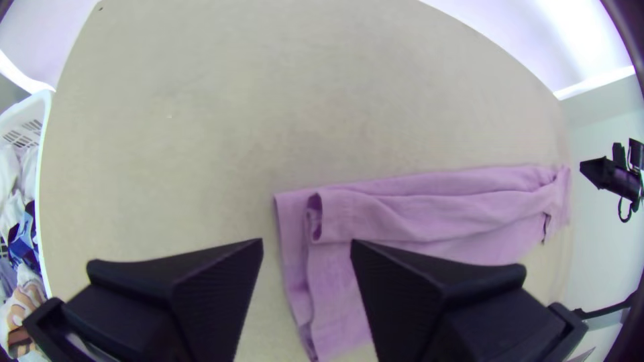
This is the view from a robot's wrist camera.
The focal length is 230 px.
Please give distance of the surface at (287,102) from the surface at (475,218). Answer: Straight line: 21.6 cm.
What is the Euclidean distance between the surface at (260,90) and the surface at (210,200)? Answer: Somewhere around 9.5 cm.
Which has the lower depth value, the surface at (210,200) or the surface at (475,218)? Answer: It's the surface at (210,200).
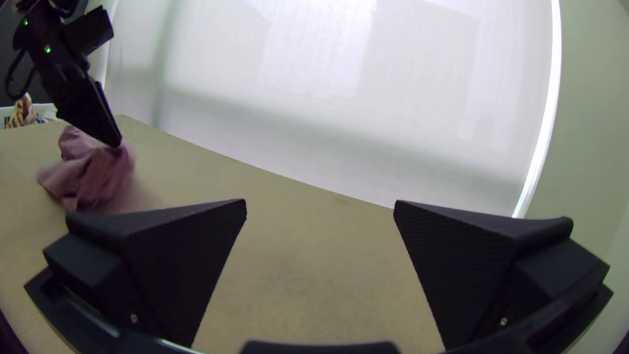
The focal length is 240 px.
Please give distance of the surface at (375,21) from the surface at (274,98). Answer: Straight line: 35.5 cm.
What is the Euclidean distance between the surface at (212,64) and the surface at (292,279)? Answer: Somewhere around 68.4 cm.
